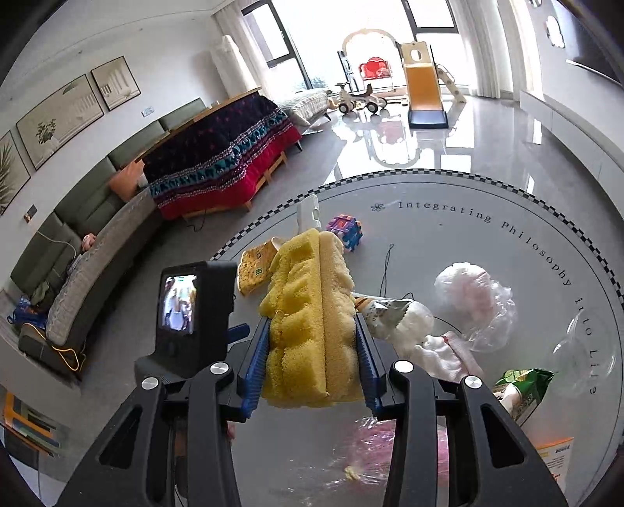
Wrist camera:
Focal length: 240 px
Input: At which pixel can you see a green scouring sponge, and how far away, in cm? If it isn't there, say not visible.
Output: not visible
